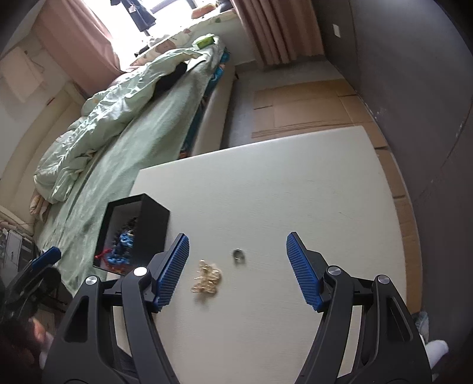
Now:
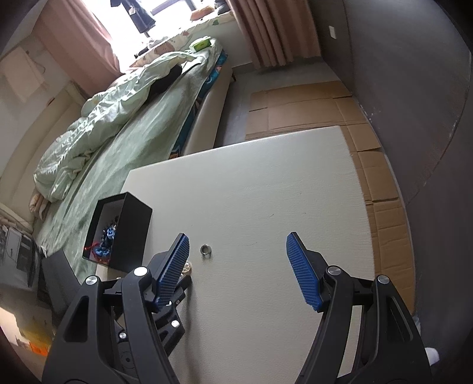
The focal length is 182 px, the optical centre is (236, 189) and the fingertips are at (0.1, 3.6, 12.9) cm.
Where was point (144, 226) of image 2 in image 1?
[162, 229]
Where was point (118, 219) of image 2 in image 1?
[136, 223]
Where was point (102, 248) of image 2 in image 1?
[114, 255]
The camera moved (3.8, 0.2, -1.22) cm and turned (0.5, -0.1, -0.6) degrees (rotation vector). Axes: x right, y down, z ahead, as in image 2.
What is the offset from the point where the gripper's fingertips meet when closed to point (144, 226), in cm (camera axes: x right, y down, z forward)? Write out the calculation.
Same point in image 1: (162, 229)
Lens distortion: too large to triangulate
Estimated depth ~ 26.0 cm
Right of the camera ~ -14.7 cm
Down from the camera ~ 5.9 cm
From the fingertips = (right, down, depth) - fingertips = (-14.7, 5.9, 26.0) - (0.1, 3.6, 12.9) = (-14.8, 2.3, 13.1) cm
Between the fingers? no
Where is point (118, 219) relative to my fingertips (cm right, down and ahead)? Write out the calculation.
Same point in image 1: (136, 223)
Lens distortion: too large to triangulate
Estimated depth ~ 21.6 cm
Right of the camera ~ -16.6 cm
Down from the camera ~ 4.2 cm
From the fingertips = (right, down, depth) - fingertips = (-16.6, 4.2, 21.6) - (0.1, 3.6, 12.9) = (-16.7, 0.6, 8.7) cm
Between the fingers? no
